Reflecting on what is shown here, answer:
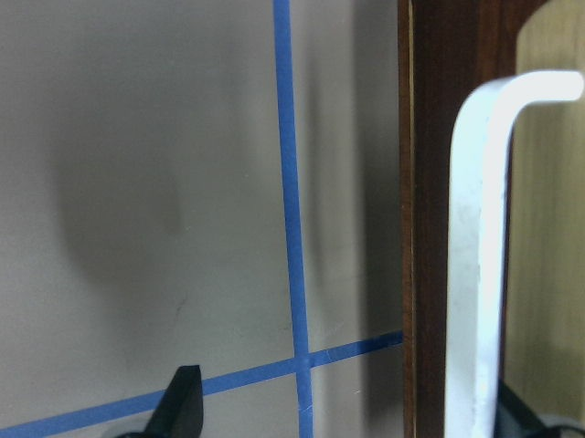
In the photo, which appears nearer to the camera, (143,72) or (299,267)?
(143,72)

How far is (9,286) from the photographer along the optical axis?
0.20 meters

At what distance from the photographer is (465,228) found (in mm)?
128

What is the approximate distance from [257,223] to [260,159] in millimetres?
37

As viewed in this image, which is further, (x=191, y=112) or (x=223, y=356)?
(x=223, y=356)

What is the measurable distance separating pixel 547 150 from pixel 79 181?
20.0cm

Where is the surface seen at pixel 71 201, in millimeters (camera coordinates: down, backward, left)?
(-9, -206, 108)

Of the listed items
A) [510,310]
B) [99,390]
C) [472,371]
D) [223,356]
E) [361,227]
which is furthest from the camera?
[361,227]

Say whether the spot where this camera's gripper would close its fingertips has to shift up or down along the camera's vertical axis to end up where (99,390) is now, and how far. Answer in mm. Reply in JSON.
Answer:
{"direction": "down", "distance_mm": 32}

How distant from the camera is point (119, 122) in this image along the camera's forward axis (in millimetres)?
209

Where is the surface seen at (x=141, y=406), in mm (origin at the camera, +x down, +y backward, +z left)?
(102, -232, 84)

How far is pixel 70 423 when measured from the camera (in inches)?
8.61

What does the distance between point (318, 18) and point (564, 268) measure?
0.18 metres

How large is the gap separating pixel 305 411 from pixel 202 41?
0.23 meters

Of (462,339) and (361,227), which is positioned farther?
(361,227)

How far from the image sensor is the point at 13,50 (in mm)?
189

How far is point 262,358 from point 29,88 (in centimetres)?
18.8

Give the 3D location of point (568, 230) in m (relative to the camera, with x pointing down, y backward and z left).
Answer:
(0.003, -0.138, -0.089)

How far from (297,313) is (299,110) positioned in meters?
0.12

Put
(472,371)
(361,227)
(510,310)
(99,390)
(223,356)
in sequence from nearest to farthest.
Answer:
(472,371)
(510,310)
(99,390)
(223,356)
(361,227)

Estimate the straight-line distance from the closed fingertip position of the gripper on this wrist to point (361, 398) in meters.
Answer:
0.15

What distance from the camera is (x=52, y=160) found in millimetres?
200

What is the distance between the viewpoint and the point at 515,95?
0.418ft

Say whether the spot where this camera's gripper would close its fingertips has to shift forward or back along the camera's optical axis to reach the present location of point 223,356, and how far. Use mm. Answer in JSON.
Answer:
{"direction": "forward", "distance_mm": 86}

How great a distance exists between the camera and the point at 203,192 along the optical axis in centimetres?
23.0

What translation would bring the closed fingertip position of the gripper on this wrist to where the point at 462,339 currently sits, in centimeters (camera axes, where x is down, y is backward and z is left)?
(-2.1, 3.2, -3.8)

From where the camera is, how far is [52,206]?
0.666 ft
